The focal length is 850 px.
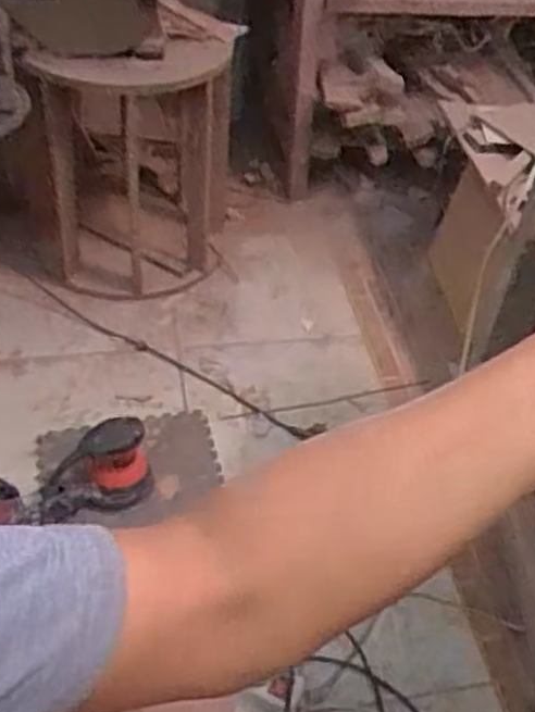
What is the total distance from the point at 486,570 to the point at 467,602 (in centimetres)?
5.9

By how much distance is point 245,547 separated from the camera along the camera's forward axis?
0.378 m

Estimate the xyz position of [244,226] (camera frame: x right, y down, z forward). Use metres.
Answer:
(-0.054, -0.306, 2.013)

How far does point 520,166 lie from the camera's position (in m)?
1.617

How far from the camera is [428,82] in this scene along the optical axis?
6.514 feet

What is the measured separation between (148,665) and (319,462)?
118mm

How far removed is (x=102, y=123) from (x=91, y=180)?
18.3 centimetres

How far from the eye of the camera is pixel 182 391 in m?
1.657

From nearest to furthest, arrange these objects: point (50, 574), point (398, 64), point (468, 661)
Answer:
point (50, 574), point (468, 661), point (398, 64)

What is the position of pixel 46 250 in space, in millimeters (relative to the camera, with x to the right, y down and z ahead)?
(-486, -233, 1907)

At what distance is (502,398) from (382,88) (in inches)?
67.79

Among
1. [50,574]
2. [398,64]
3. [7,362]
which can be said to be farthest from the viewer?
[398,64]

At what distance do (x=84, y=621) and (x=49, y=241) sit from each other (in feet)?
5.519

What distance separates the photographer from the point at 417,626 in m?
1.274

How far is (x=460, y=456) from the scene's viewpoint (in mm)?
396

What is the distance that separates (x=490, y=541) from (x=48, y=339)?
95.0 centimetres

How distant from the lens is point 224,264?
1913mm

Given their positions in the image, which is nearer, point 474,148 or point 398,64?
point 474,148

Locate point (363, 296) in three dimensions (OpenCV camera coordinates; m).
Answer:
(0.221, -0.137, 1.929)

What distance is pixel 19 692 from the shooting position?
0.312 metres

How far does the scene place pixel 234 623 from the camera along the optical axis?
372 millimetres

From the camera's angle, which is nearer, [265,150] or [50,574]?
[50,574]

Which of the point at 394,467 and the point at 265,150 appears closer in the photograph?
the point at 394,467
